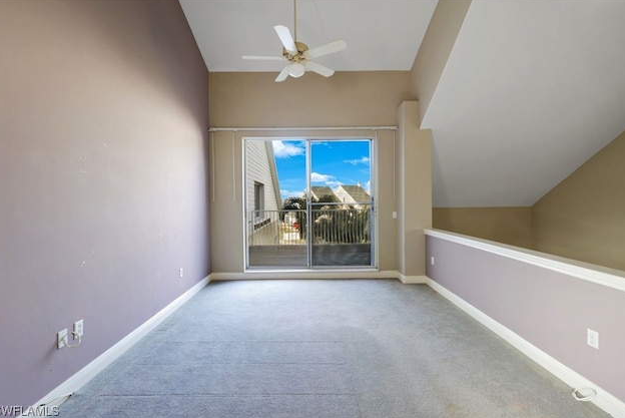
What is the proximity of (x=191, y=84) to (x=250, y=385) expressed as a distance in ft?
12.5

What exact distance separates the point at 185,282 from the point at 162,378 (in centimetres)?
176

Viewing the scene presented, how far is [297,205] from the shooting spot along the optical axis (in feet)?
16.2

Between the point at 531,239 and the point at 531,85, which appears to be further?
the point at 531,239

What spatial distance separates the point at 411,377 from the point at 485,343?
97 centimetres

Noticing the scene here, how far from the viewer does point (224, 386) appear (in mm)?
2019

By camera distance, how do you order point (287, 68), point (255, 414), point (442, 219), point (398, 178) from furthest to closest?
1. point (442, 219)
2. point (398, 178)
3. point (287, 68)
4. point (255, 414)

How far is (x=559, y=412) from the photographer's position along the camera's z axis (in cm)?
176

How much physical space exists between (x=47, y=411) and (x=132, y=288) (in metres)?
1.02

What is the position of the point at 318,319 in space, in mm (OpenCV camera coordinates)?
(58, 1206, 3151)

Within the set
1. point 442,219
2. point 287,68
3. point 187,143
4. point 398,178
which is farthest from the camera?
point 442,219

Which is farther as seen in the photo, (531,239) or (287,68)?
(531,239)

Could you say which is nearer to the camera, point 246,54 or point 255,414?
point 255,414

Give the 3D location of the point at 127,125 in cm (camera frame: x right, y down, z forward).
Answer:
(-167, -75, 259)

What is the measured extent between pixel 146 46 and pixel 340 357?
138 inches

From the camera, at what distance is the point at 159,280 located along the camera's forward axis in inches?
123

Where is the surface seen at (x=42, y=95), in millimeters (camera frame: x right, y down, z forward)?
(-1660, -696, 1755)

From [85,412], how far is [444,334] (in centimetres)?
287

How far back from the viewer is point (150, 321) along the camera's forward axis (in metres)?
2.93

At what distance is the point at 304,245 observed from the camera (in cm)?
500

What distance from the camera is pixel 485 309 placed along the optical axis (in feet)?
9.80

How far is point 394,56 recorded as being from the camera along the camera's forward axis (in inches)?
176

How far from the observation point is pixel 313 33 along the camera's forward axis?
410 centimetres
